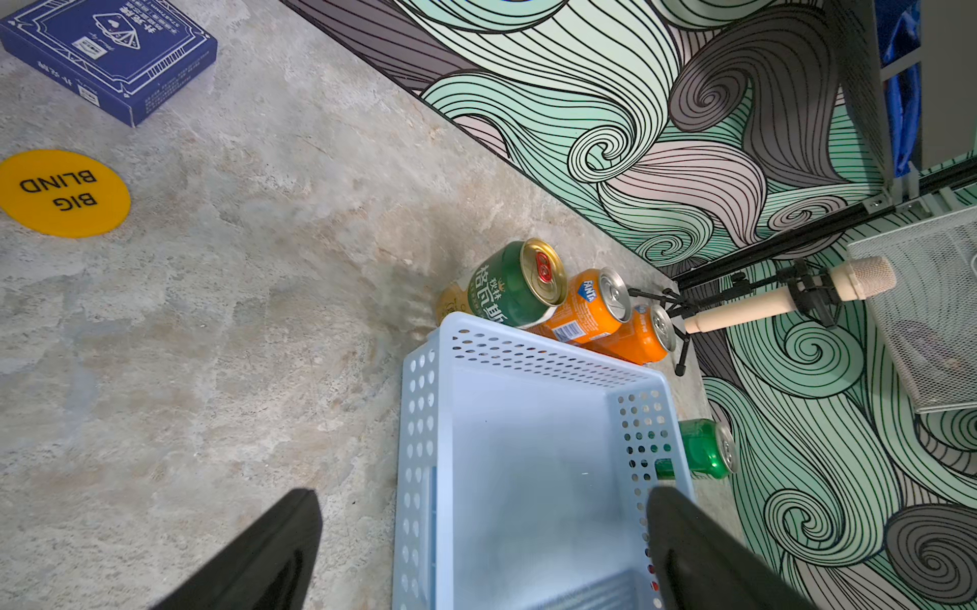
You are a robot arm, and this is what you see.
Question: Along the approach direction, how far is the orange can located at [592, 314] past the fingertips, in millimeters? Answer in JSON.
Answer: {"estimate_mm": 224}

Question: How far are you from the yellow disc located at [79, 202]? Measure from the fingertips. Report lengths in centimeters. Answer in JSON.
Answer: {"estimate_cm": 26.9}

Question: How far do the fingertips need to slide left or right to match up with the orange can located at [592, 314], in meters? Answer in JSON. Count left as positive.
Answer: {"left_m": -0.104}

